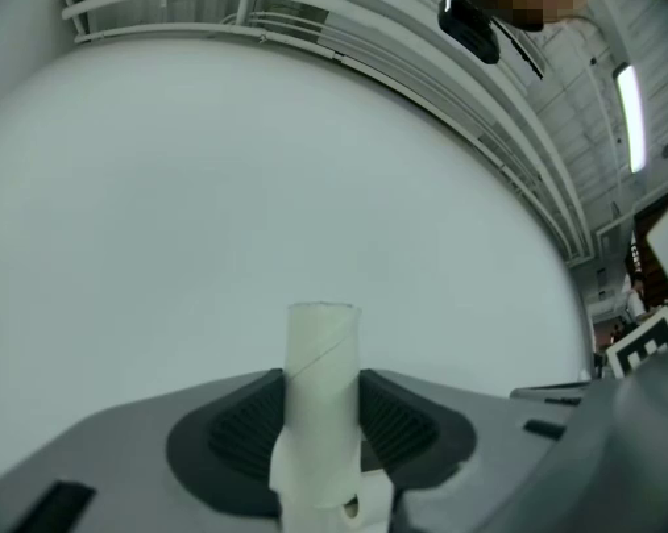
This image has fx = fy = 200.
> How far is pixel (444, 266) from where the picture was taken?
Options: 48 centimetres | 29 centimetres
48 centimetres
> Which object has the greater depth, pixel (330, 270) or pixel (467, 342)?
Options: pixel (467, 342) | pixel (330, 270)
pixel (467, 342)
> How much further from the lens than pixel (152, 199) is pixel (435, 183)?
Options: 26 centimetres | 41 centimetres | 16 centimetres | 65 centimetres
41 centimetres
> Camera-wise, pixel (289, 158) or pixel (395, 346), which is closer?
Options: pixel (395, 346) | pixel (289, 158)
pixel (395, 346)
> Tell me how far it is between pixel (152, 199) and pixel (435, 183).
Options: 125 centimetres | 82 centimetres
82 centimetres
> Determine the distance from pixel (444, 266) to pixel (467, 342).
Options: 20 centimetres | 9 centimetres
20 centimetres
